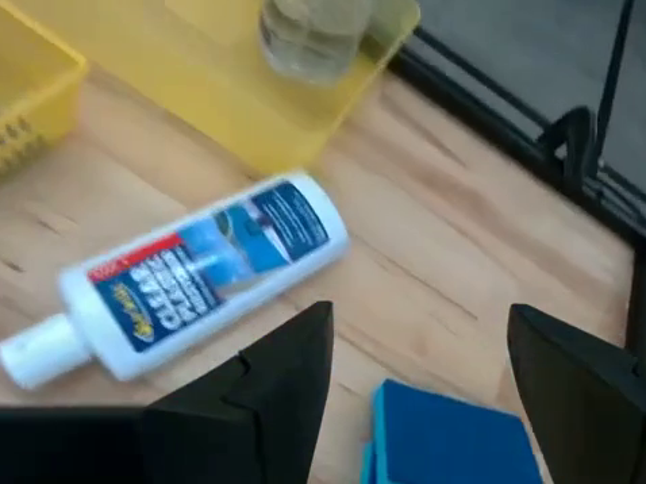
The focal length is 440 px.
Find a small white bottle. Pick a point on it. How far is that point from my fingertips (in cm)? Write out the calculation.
Where the fingertips would meet: at (424, 320), depth ≈ 10.9 cm
Small white bottle: at (199, 275), depth ≈ 23.4 cm
Ahead = object depth − fingertip depth = 23.4 − 10.9 = 12.5 cm
Right of the fingertips ≈ -10.7 cm
Down from the fingertips ≈ -0.3 cm
Distance = √(ahead² + right² + down²) = √(12.5² + (-10.7)² + (-0.3)²) = 16.5 cm
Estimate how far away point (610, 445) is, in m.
0.067
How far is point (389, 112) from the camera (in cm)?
39.1
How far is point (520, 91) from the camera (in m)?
1.997
